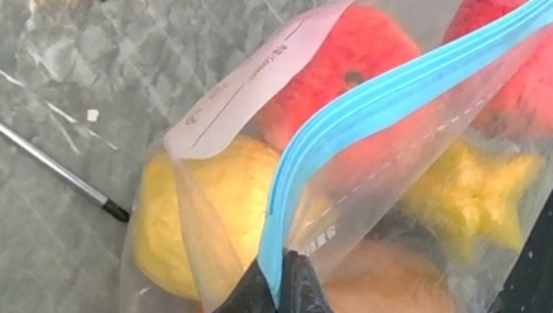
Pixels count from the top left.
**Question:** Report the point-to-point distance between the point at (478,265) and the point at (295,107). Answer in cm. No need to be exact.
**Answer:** 9

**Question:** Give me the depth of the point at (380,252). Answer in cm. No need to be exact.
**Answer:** 23

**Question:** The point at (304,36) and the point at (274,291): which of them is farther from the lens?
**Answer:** point at (304,36)

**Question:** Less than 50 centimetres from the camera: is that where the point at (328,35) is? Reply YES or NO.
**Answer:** YES.

